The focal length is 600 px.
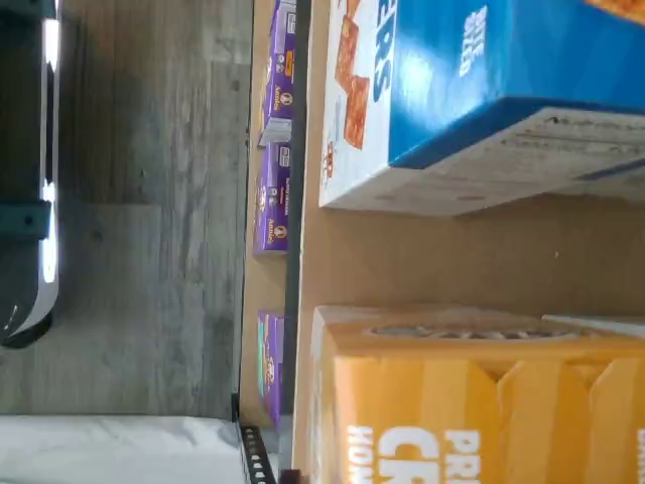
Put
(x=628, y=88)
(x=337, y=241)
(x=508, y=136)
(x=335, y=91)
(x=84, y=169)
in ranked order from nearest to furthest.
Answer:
(x=628, y=88) → (x=508, y=136) → (x=335, y=91) → (x=337, y=241) → (x=84, y=169)

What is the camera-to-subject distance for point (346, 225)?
0.33 m

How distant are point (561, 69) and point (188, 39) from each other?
1.02m

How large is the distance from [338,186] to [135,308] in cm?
80.5

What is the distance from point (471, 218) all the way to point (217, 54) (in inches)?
32.25

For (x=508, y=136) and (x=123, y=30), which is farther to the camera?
(x=123, y=30)

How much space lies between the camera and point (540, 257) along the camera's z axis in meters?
0.35

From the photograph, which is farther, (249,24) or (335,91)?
(249,24)

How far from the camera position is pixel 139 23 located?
3.349ft

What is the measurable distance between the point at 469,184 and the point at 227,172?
858mm

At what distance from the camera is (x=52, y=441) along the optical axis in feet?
3.05

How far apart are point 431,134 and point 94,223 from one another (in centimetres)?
93.6

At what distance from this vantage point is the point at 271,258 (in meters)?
0.97

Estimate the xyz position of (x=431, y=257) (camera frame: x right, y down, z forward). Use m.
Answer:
(0.055, 0.003, 0.334)

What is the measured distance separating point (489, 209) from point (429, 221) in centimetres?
3.6

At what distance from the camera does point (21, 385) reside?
0.96m

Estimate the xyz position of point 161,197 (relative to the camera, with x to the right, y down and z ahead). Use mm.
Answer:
(-283, -93, 1017)

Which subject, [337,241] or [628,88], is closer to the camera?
[628,88]

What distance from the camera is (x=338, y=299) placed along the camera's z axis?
0.32 metres

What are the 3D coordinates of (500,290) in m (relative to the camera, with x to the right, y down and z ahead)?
(0.095, 0.021, 0.342)

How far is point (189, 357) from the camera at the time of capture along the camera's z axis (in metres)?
1.02

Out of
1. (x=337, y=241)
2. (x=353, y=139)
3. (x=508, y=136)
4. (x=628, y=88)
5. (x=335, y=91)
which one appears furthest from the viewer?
(x=337, y=241)

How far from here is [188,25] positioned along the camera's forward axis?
1036mm
